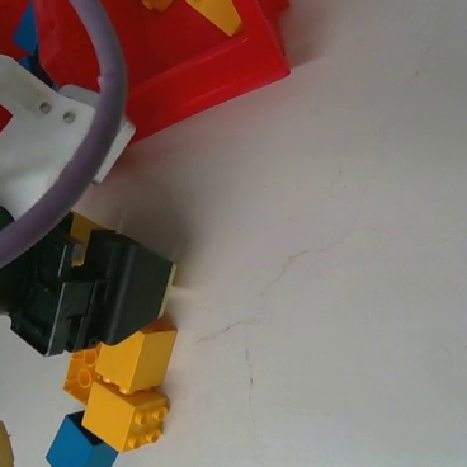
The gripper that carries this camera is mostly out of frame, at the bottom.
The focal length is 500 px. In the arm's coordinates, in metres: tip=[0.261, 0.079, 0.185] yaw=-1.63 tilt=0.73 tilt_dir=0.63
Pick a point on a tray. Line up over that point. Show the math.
Tray: at (215, 60)
Spot straight below the gripper: (431, 360)
Gap right in the image ≈ -0.097 m
Gap up in the image ≈ 0.157 m
Image right, in the arm's axes = (cos(yaw), sin(yaw)) = (cos(-1.63), sin(-1.63)) = (-0.059, -0.998)
Image up, in the arm's axes = (-sin(yaw), cos(yaw)) = (0.998, -0.059)
Move = gap right · image right + gap up · image up = -0.097 · (-0.059, -0.998) + 0.157 · (0.998, -0.059) = (0.162, 0.088) m
Target = tip + move = (0.261, 0.079) + (0.162, 0.088) = (0.423, 0.167) m
Distance to move = √(0.162² + 0.088²) = 0.184 m
Already lined up (within 0.02 m)? 0.184 ≥ 0.02, so no
